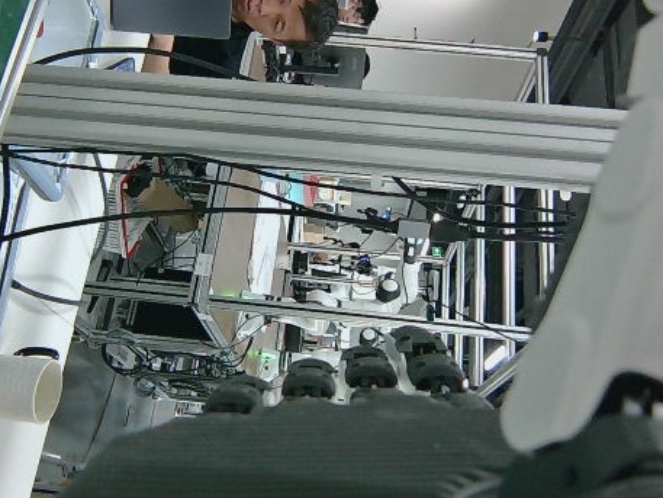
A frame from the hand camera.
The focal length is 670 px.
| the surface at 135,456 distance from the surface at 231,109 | 0.459 m |
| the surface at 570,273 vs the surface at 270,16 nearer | the surface at 570,273 |
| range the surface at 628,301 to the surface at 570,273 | 0.008 m |
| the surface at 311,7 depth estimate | 1.637 m |
